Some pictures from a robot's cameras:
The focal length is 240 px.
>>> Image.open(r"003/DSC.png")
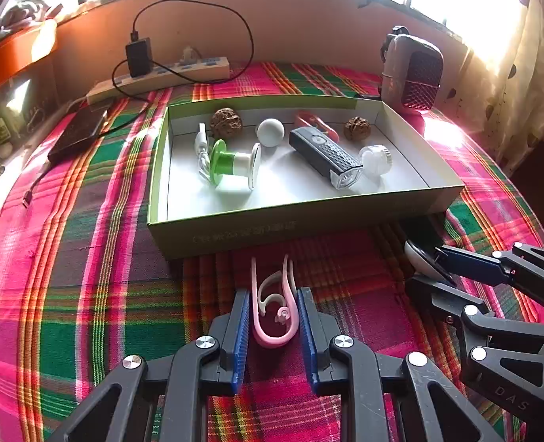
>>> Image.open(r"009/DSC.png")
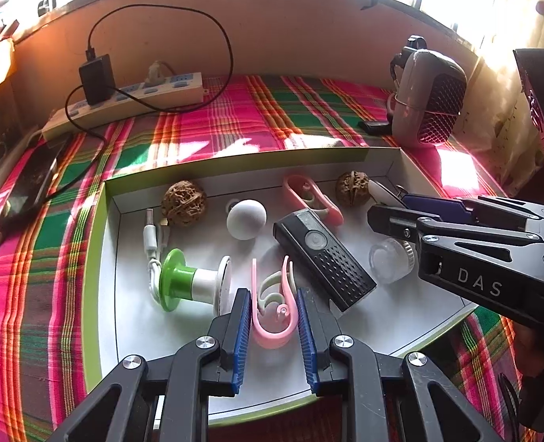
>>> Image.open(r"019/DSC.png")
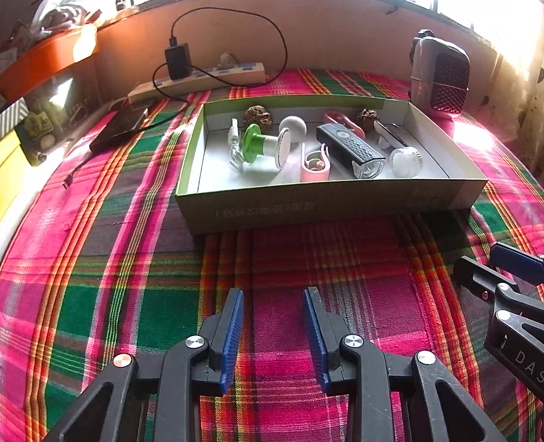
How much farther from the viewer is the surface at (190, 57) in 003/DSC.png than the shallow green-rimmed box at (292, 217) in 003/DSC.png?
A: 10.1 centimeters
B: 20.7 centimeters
B
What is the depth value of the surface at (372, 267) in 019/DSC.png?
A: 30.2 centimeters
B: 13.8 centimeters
B
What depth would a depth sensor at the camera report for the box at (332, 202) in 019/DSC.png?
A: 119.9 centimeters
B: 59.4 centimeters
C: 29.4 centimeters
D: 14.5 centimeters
D
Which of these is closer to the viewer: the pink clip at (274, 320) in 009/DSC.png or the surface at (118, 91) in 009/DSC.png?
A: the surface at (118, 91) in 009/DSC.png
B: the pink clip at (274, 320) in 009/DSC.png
B
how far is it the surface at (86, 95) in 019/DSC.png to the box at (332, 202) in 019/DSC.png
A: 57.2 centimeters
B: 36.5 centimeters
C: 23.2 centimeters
A
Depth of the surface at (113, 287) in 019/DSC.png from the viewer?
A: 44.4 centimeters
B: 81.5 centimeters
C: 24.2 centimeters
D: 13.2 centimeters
D
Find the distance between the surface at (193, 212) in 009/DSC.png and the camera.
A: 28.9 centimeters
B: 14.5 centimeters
B
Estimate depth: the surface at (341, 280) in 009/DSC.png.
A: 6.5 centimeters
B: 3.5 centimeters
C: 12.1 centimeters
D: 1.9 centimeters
C
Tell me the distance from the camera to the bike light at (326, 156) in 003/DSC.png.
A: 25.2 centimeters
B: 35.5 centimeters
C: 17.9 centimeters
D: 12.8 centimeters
C
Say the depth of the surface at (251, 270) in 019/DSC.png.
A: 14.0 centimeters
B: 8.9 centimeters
A
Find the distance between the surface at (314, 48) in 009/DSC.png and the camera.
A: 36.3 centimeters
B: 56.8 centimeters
A
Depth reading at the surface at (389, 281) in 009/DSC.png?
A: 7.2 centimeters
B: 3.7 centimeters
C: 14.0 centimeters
C
